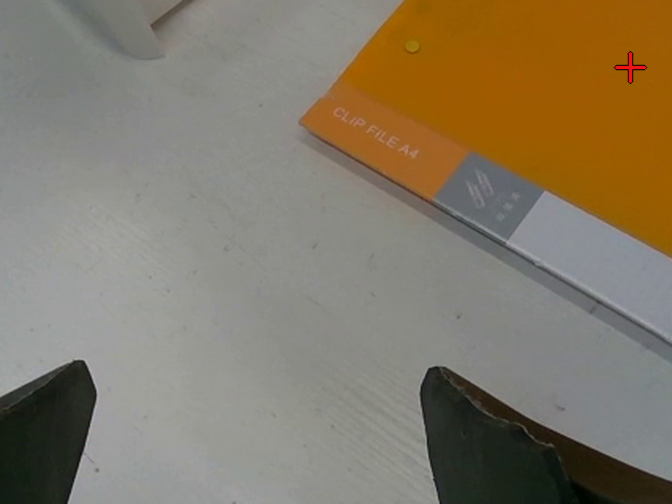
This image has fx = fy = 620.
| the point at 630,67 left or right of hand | right |
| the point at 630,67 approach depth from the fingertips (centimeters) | 22.0 |
